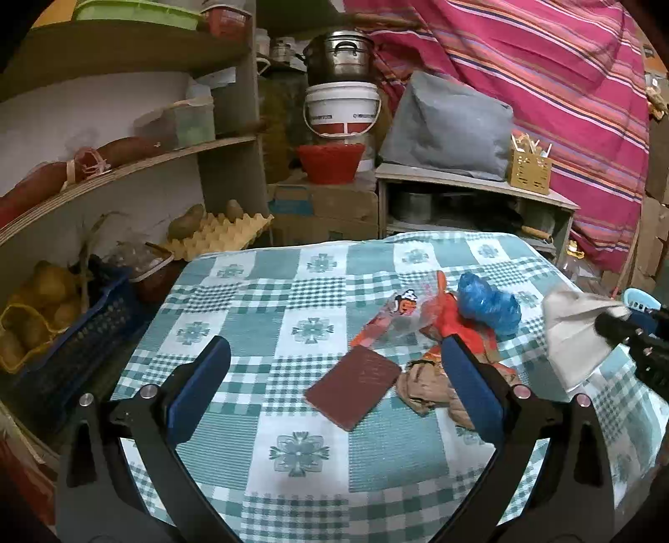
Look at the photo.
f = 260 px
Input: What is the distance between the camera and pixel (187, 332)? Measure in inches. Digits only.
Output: 11.5
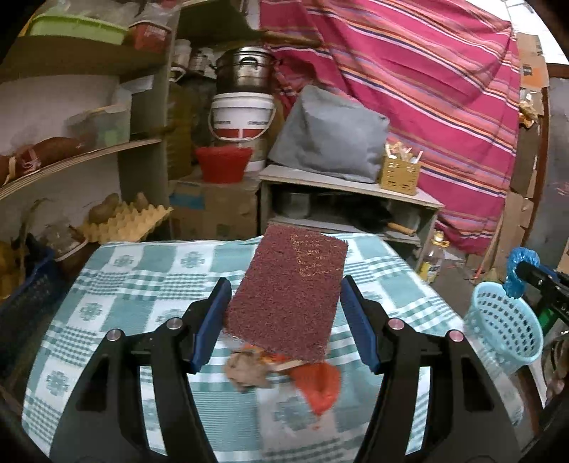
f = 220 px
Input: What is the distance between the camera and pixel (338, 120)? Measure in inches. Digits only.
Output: 30.6
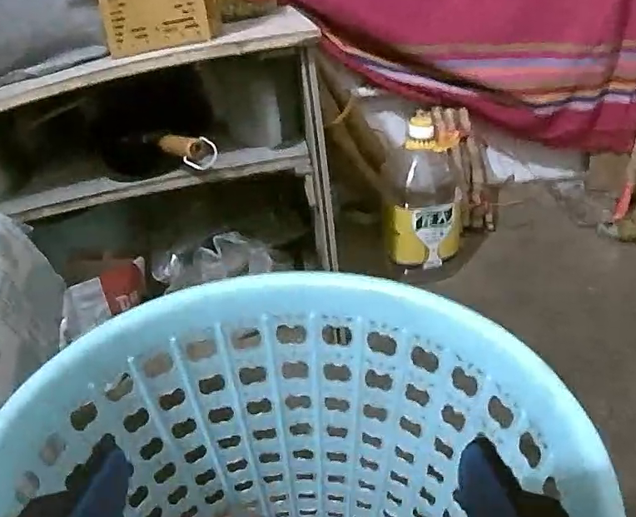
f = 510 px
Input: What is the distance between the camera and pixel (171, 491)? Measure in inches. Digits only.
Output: 10.7
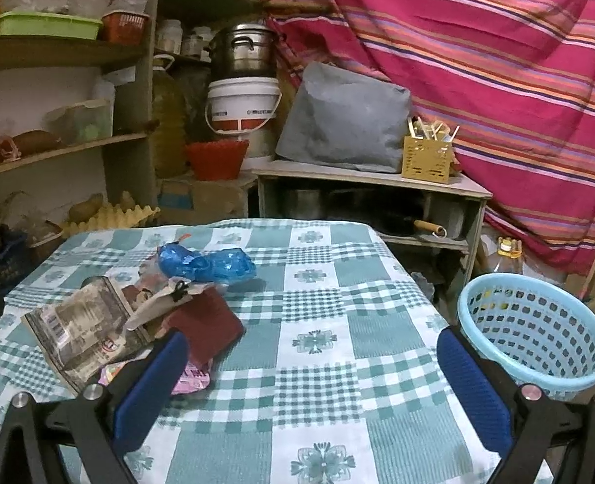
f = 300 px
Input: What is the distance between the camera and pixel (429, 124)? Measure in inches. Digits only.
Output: 41.6
